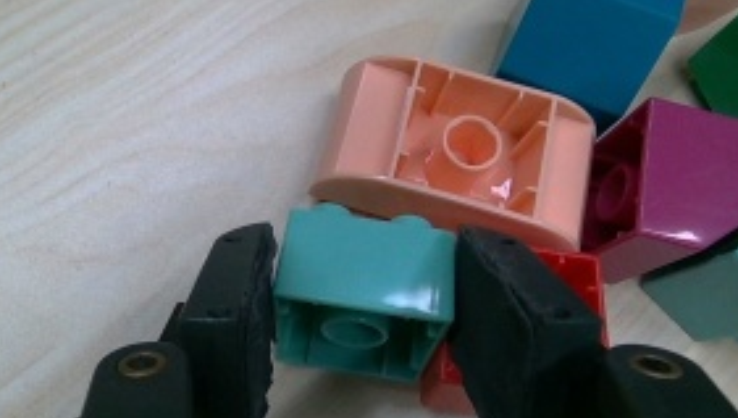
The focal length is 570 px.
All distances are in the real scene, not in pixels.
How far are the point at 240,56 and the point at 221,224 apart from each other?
0.048 m

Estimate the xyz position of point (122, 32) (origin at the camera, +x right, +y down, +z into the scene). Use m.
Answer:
(-0.066, -0.047, 0.150)

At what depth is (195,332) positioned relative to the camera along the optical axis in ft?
0.228

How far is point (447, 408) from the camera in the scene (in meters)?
0.125

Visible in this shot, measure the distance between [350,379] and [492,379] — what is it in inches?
2.07

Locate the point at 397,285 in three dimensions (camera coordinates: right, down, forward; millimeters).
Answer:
(4, 12, 88)

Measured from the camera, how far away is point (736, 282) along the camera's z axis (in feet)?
0.397

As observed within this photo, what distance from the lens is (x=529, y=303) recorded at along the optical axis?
2.92 inches

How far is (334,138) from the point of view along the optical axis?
5.14 inches

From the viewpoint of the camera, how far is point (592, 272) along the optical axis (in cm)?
10.7

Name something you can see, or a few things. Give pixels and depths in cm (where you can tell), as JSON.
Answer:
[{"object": "red brick", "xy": [573, 277]}, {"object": "teal brick", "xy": [366, 295], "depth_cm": 8.6}]

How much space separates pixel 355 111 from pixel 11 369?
96 millimetres

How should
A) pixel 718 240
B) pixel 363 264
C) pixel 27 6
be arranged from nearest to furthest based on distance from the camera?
pixel 363 264 < pixel 718 240 < pixel 27 6

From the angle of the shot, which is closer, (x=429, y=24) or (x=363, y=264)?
(x=363, y=264)

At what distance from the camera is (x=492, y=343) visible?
0.267ft

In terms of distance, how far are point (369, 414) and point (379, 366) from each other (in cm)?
3.1

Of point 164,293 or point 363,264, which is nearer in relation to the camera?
point 363,264

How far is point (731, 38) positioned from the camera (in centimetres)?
15.0
